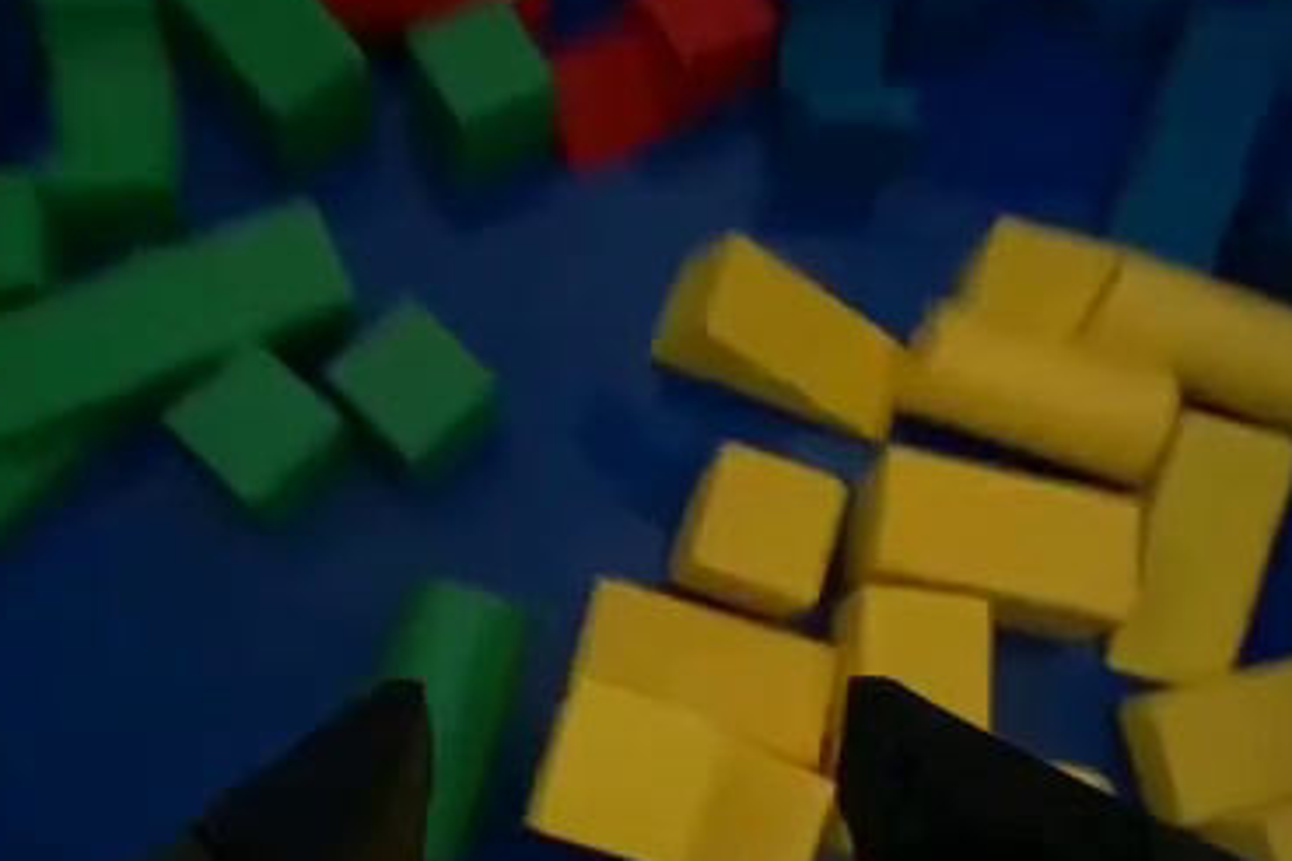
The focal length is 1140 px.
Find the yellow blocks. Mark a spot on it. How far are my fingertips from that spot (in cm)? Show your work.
Where the fingertips would meet: at (652, 728), depth: about 11.0 cm
Yellow blocks: at (999, 540), depth: about 26.1 cm
Ahead = object depth - fingertip depth = 26.1 - 11.0 = 15.1 cm
Right of the fingertips: about 9.4 cm
Down from the fingertips: about -1.7 cm
Total distance = sqrt(ahead^2 + right^2 + down^2) = sqrt(15.1^2 + 9.4^2 + (-1.7)^2) = 17.9 cm
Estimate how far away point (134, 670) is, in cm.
26.8
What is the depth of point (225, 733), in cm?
26.6
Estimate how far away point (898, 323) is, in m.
0.306
